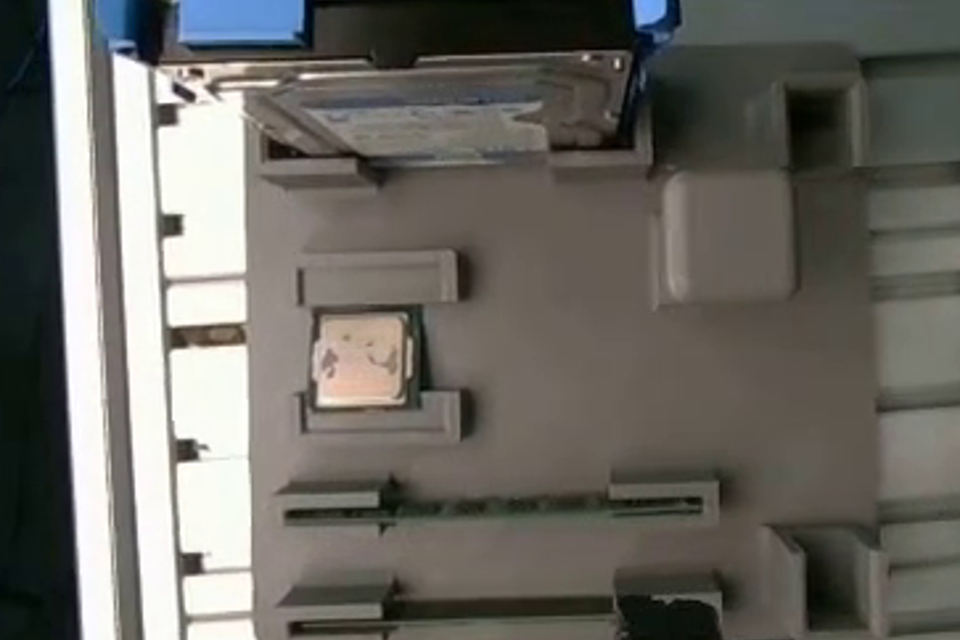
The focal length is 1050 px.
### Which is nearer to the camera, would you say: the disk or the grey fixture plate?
Closer: the disk

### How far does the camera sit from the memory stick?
It's about 353 millimeters away.

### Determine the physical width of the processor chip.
Something like 35 millimeters.

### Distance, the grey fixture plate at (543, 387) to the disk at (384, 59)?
Looks like 172 millimeters.

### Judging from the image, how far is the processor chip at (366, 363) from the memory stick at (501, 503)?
Around 66 millimeters, point to point.

